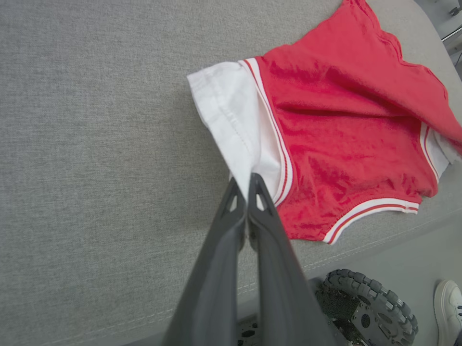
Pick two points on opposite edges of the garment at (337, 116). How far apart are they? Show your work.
Real size ≈ 21.8 cm
Opposite edges: (300, 39), (383, 210)
Apparent size = sqrt((383 - 300)^2 + (210 - 39)^2) = 190 px
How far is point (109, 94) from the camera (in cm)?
17.4
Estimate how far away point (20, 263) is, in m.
0.14
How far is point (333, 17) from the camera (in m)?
0.30
